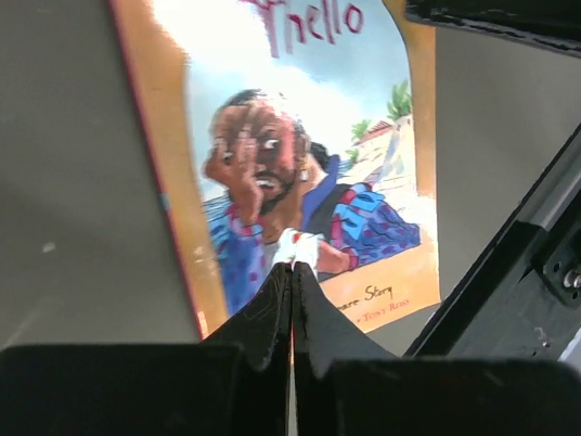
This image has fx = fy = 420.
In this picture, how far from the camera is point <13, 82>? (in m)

It's 0.131 m away.

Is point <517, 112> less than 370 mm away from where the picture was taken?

Yes

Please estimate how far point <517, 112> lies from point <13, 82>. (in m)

I'd say 0.241 m.

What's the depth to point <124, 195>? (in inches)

It's about 6.1 in away.

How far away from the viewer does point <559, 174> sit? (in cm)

Approximately 28.5 cm.

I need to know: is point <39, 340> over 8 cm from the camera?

Yes

